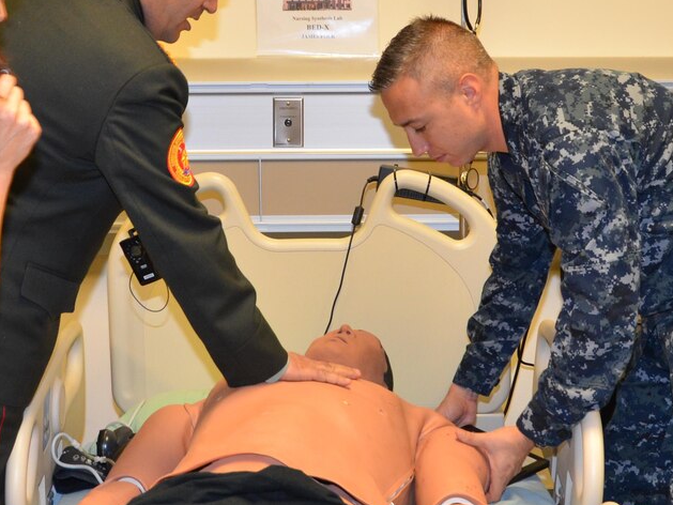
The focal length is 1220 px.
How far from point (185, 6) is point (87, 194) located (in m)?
0.49

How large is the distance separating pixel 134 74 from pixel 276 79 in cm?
141

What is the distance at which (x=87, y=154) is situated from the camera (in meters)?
2.31

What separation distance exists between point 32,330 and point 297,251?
0.95 meters

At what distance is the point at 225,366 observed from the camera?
2.45 m

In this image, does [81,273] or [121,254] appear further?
[121,254]

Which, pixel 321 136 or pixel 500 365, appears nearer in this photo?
pixel 500 365

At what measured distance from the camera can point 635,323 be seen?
7.57 ft

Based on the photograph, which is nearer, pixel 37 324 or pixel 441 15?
pixel 37 324

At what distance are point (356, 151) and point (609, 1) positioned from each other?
3.03 feet

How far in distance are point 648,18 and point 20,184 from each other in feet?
7.34

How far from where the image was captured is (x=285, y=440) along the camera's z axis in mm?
2271

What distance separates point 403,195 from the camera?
332 centimetres

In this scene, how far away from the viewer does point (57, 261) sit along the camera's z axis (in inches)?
94.6

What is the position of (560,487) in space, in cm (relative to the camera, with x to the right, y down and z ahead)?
(49, 51, 268)

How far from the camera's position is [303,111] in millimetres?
3715

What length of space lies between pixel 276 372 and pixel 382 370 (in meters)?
0.49

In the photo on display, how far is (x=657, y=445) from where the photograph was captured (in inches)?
107

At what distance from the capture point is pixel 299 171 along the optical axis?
377 centimetres

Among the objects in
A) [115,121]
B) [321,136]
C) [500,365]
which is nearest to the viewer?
[115,121]

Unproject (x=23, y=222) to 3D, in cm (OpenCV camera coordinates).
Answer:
(-60, -6, 233)

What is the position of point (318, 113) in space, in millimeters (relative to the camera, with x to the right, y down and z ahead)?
(-56, -426, 3720)

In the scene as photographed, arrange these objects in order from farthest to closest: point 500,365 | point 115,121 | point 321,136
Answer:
point 321,136 → point 500,365 → point 115,121
